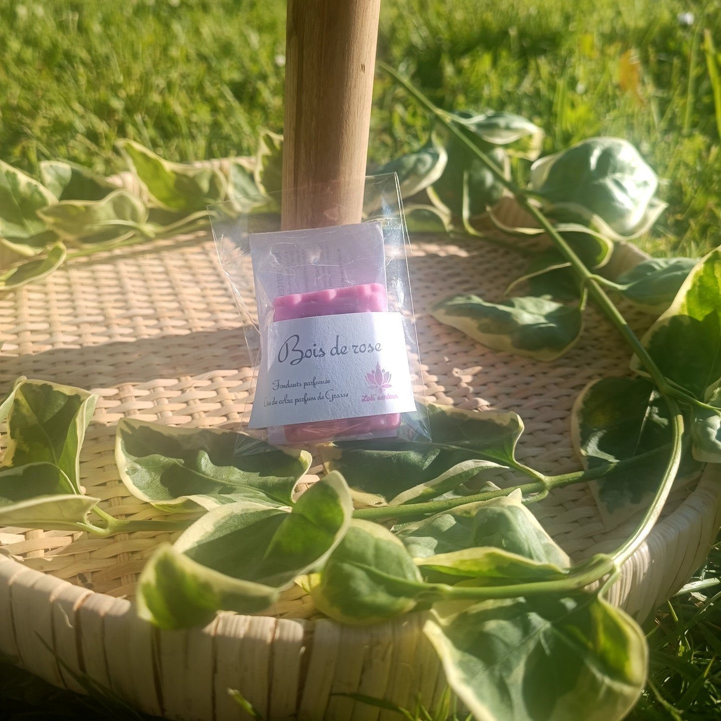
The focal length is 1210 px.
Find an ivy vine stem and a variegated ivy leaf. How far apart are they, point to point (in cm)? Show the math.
Ivy vine stem: at (607, 311), depth ≈ 45.8 cm
Variegated ivy leaf: at (243, 556), depth ≈ 33.8 cm
Gap across the image ≈ 14.6 cm
Depth gap = 45.8 − 33.8 = 12.0 cm
Straight-line distance = √(gap across the image² + depth gap²) = √(14.6² + 12.0²) = 18.9 cm
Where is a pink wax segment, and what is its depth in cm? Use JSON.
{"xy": [336, 307], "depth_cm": 39.8}
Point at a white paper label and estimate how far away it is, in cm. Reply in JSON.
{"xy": [333, 369], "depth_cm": 39.3}
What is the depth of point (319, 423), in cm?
39.3
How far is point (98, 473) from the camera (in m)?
0.397
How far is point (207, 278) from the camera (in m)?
0.515
